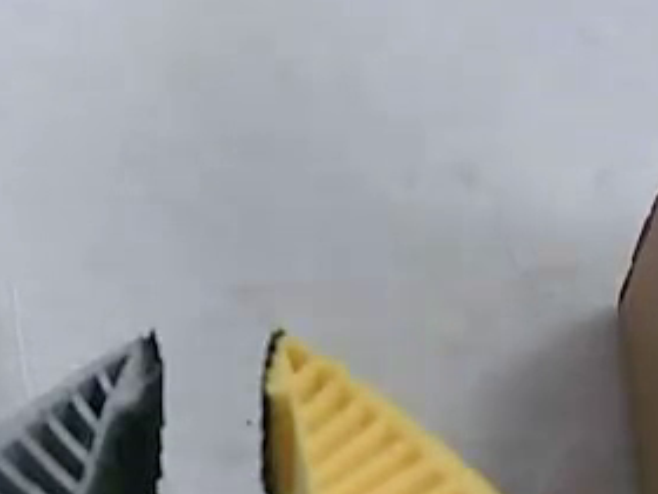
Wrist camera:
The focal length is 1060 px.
How far back from the lens is the surface at column 553, row 276? (in mm)
=> 258 millimeters
Does the surface at column 553, row 466 appear closer to the camera than the surface at column 48, row 109 in this picture? Answer yes or no.
=> Yes
For my depth test, please say which of the surface at column 527, row 391 and the surface at column 210, row 177 is the farther object.
=> The surface at column 210, row 177
Is the surface at column 560, row 262 or is the surface at column 294, row 74 the farther one from the camera?
=> The surface at column 294, row 74
Distance between the surface at column 553, row 466 and the surface at column 553, row 276 please
(in mm)
=> 49 millimeters
Report the point-to-point distance between the surface at column 527, row 391 and the surface at column 294, row 74. (in mm)
=> 114 millimeters
